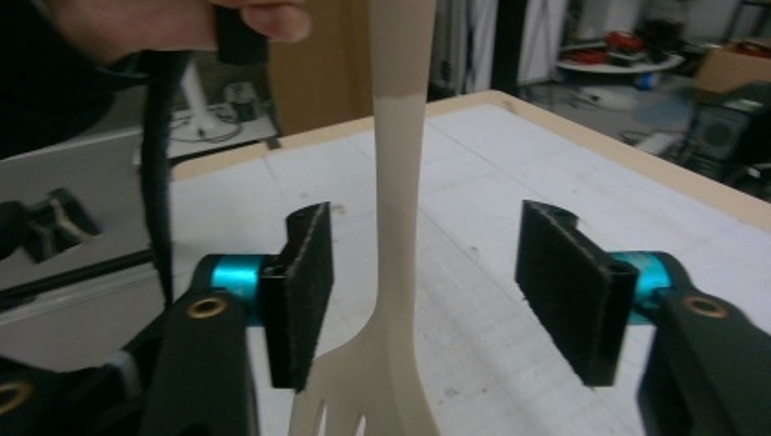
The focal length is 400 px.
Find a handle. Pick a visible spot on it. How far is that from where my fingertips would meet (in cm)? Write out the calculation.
Where the fingertips would meet: at (416, 248), depth ≈ 11.2 cm
Handle: at (242, 44), depth ≈ 20.4 cm
Ahead = object depth - fingertip depth = 20.4 - 11.2 = 9.2 cm
Right of the fingertips ≈ -8.3 cm
Down from the fingertips ≈ -9.9 cm
Total distance = sqrt(ahead^2 + right^2 + down^2) = sqrt(9.2^2 + (-8.3)^2 + (-9.9)^2) = 15.9 cm
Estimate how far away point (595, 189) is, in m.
0.428
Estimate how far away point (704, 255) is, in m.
0.332
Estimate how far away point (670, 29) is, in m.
2.628
